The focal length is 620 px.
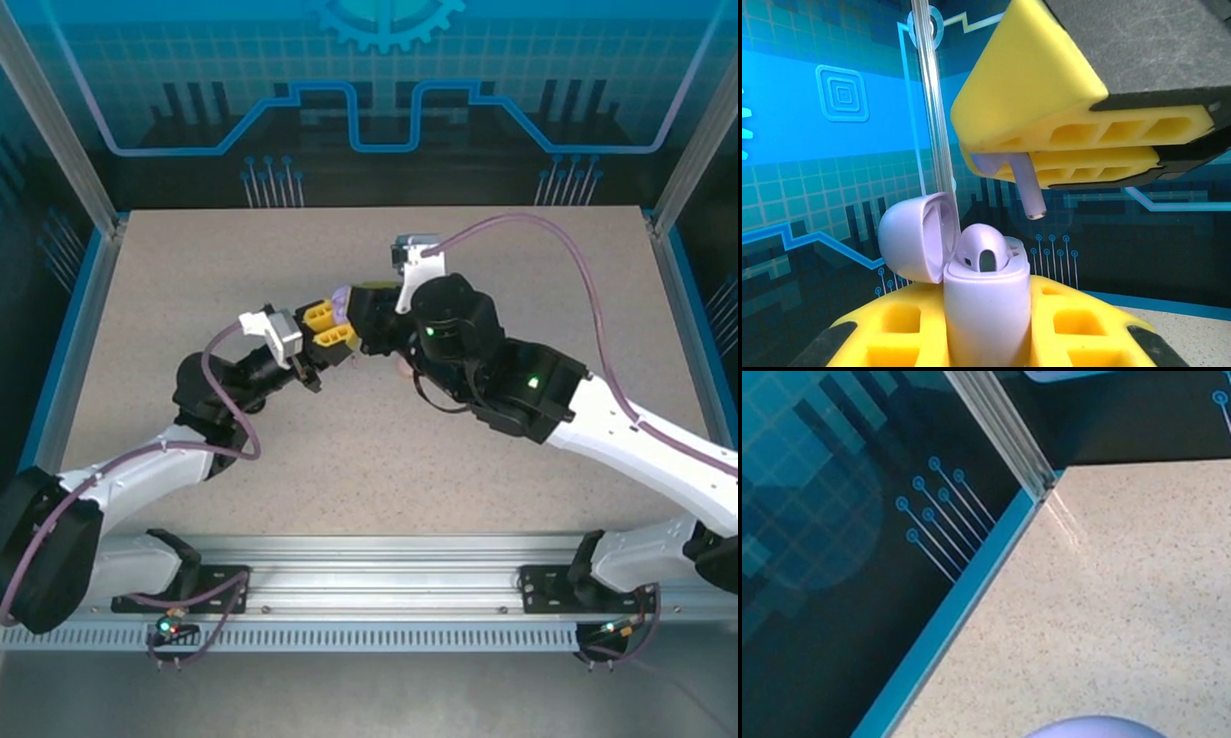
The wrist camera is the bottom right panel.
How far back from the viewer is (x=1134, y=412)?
2.457 ft

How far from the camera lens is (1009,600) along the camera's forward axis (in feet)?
2.478

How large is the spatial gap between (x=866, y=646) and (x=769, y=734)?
143 millimetres

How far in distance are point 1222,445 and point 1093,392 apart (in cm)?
17.3

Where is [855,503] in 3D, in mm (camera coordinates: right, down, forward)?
(-152, -60, 751)

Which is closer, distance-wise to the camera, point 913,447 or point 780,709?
point 780,709

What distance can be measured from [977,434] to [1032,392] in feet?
0.333

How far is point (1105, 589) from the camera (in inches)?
26.60

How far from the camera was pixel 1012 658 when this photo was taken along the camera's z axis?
0.682 metres

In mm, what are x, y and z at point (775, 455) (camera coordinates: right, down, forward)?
(-222, -106, 683)

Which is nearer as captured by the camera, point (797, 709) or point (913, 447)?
point (797, 709)

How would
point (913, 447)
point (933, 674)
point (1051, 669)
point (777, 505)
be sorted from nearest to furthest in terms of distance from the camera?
point (1051, 669)
point (777, 505)
point (933, 674)
point (913, 447)

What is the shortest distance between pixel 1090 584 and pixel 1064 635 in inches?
2.80

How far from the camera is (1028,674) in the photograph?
65.3 centimetres

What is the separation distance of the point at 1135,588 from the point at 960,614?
0.247 m

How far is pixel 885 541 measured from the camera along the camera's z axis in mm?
780

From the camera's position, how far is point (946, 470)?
33.06 inches

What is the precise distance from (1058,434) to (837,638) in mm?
401

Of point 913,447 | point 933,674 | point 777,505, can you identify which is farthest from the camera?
point 913,447

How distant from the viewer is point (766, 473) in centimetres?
67.8

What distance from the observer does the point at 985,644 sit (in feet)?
2.369

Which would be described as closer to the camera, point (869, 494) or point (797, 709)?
point (797, 709)

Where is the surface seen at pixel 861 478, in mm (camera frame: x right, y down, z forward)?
(-146, -90, 754)
